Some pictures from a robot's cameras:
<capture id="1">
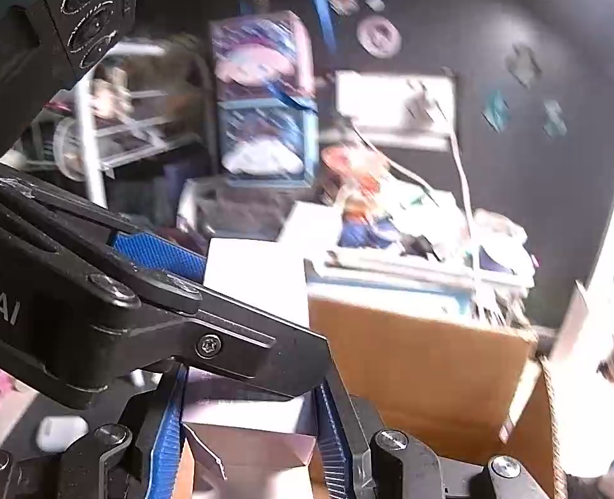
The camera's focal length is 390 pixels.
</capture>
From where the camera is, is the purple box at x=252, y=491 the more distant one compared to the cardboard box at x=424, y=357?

no

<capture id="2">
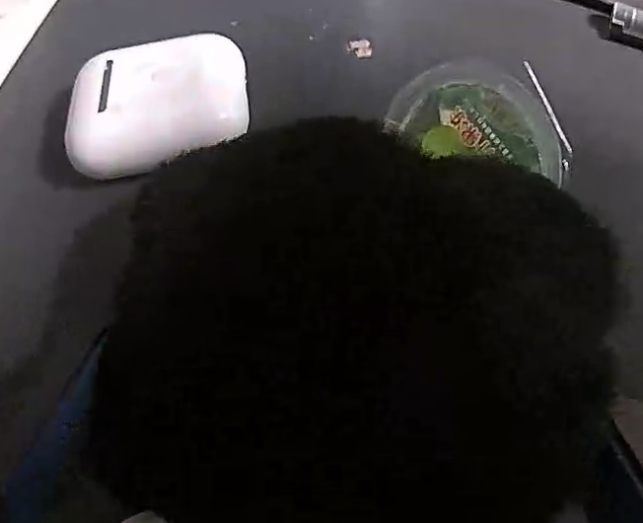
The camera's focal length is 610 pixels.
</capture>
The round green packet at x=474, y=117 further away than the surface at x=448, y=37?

no

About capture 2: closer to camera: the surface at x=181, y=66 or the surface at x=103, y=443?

the surface at x=103, y=443

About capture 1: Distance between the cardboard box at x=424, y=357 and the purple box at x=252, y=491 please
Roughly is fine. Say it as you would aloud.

one hundred forty-two millimetres

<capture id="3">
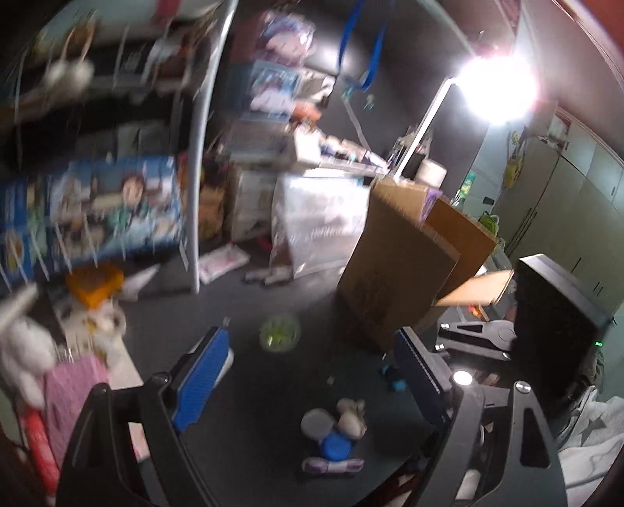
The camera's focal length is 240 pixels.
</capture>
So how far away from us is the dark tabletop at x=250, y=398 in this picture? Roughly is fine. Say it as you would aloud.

two hundred thirteen millimetres

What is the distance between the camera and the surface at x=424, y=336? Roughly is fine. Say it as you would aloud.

three hundred forty-five millimetres

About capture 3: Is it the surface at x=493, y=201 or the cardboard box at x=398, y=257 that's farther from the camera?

the surface at x=493, y=201

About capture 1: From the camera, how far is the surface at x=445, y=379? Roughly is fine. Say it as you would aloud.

two hundred seventeen millimetres

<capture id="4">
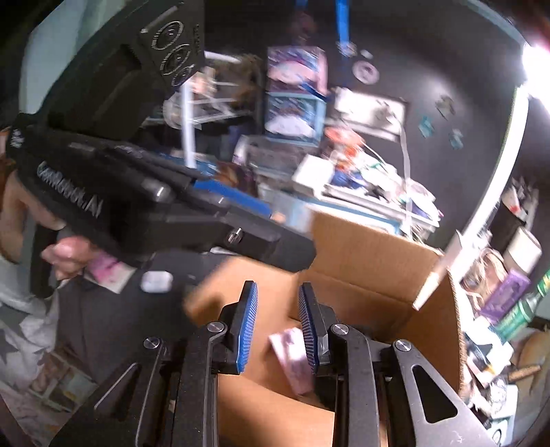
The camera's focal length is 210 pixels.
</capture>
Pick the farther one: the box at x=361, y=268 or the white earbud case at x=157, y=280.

the white earbud case

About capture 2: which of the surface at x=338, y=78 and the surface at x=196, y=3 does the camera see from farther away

the surface at x=196, y=3

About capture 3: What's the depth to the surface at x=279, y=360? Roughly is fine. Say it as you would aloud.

two hundred fifty-seven millimetres

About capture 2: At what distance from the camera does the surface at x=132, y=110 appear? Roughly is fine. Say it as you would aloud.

one hundred forty-six millimetres

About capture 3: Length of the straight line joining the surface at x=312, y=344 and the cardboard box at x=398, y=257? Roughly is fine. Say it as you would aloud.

one hundred forty-seven millimetres

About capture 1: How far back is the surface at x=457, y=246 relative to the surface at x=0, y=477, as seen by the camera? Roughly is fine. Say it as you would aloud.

two hundred ninety-seven millimetres

